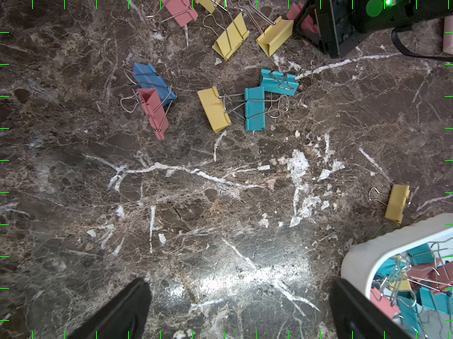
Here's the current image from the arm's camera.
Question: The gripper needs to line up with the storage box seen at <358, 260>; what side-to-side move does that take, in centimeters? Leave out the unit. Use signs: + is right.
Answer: 15.2

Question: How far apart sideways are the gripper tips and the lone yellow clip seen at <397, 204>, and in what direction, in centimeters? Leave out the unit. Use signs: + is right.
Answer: 23.1

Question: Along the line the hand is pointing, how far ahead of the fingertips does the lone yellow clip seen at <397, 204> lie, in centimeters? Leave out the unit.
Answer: 18.1

